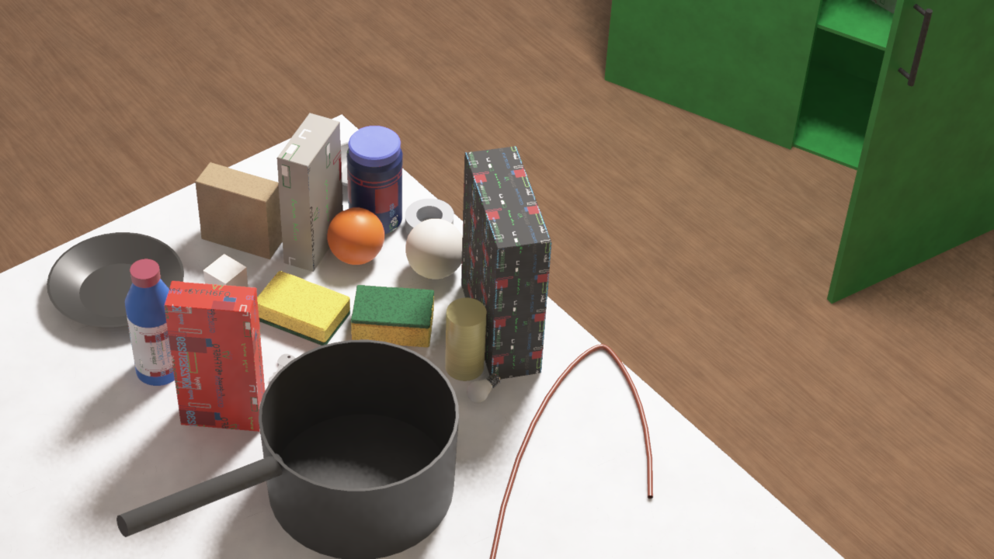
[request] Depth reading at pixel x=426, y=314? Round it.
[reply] About 2.0 meters.
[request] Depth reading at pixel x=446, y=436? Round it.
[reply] About 1.9 meters.
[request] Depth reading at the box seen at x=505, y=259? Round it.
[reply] About 1.8 meters.
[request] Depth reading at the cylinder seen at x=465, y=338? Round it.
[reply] About 1.9 meters.
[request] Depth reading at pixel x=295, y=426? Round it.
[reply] About 1.9 meters.
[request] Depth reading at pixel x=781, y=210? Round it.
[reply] About 3.5 meters.
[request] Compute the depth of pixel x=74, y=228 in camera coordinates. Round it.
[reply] About 3.4 meters.
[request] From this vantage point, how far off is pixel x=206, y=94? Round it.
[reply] About 3.7 meters.
